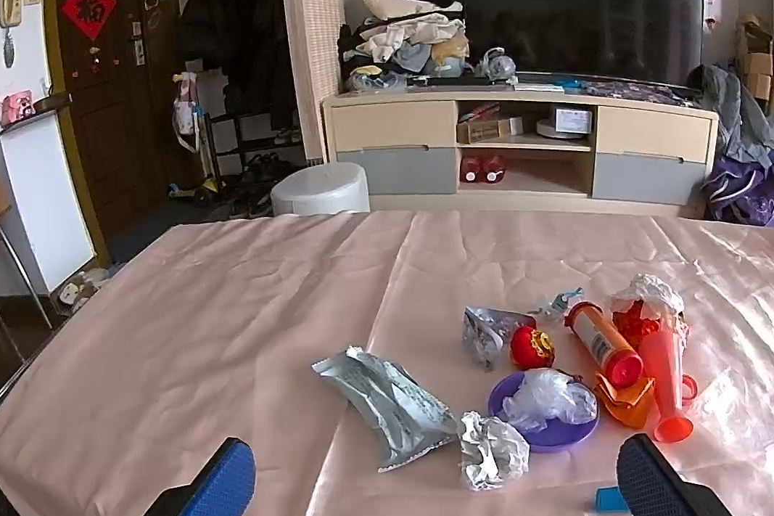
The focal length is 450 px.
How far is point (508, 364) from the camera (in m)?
0.356
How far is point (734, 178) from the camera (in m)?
1.389
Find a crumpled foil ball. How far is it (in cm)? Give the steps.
Position in the image: (492, 451)
Edges: (492, 416), (497, 487)
Apparent size = √((497 - 492)² + (487 - 416)²) = 71 px
Physical size ≈ 4.4 cm
Depth = focal length · physical size / apparent size = 450 · 4.4 / 71 = 27.9 cm
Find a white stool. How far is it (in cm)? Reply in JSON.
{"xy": [321, 192], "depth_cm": 127.6}
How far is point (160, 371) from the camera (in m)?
0.360
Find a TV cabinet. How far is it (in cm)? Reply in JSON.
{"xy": [519, 152], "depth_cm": 169.2}
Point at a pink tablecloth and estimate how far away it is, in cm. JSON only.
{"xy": [263, 312], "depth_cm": 43.5}
